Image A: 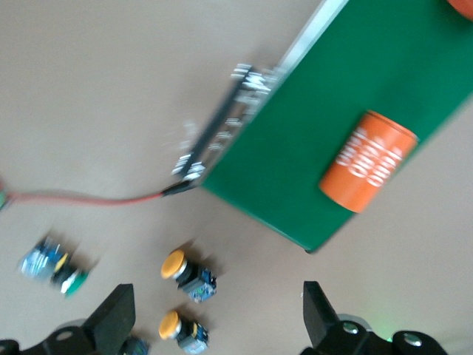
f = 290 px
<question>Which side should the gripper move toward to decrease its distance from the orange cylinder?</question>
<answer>right</answer>
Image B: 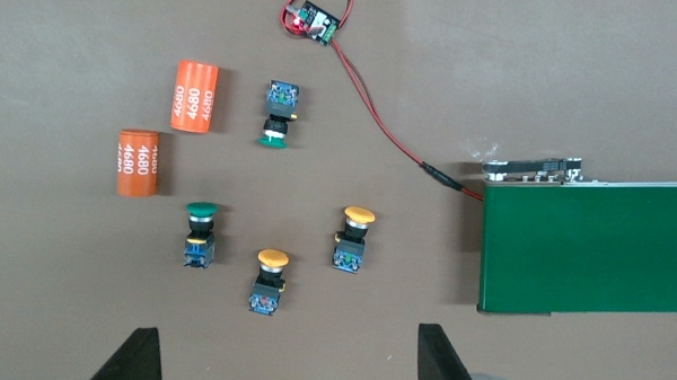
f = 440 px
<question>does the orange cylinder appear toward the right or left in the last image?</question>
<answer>left</answer>
